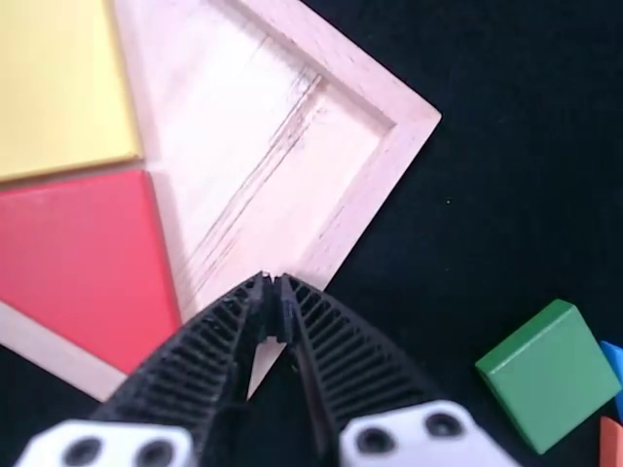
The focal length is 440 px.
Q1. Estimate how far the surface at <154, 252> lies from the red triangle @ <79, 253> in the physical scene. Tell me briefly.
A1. It comes to 0.020 m.

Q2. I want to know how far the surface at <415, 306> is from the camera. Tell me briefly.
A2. Around 0.138 m.

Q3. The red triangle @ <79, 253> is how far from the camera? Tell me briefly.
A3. Maybe 0.122 m.

